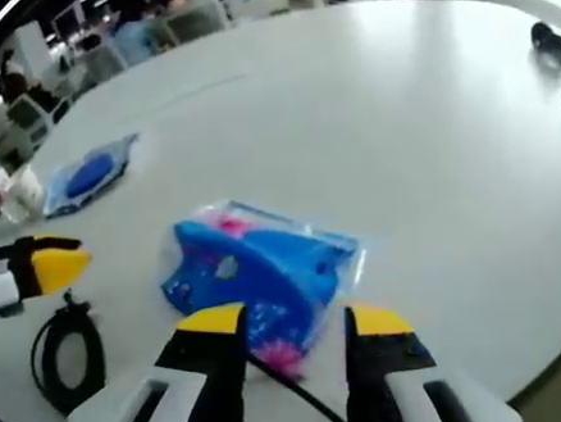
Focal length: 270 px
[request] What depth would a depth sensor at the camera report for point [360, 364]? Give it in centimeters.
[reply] About 6.8 cm
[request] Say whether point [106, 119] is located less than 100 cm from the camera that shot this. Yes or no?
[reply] Yes
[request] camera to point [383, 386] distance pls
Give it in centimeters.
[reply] About 5.8 cm
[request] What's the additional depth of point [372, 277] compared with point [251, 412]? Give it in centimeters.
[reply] About 4.3 cm
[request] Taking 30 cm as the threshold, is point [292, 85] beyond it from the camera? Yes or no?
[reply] Yes
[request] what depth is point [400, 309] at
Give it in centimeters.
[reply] About 16.2 cm
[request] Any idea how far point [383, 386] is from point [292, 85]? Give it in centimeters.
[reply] About 41.9 cm
